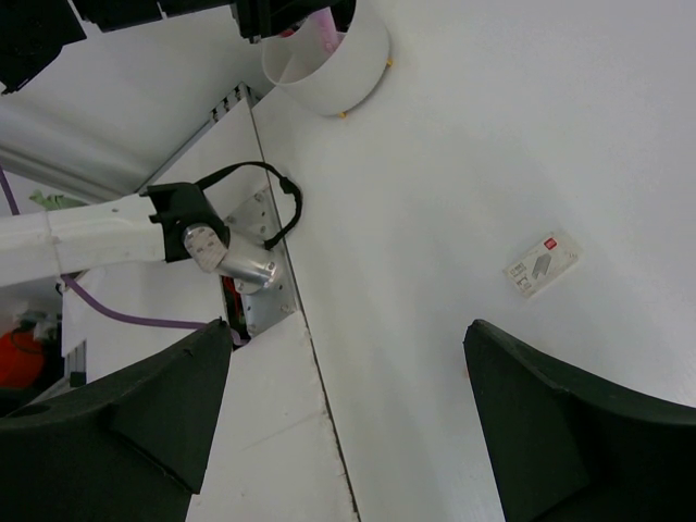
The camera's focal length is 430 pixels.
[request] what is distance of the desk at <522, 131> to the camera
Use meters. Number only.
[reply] 0.421
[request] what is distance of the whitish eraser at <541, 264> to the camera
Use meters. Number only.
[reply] 0.367
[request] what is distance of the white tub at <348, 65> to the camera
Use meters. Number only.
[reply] 0.503
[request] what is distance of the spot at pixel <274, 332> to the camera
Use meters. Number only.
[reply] 0.539
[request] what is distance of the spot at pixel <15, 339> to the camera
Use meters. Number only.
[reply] 1.129
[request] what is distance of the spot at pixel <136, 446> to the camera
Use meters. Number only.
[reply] 0.083
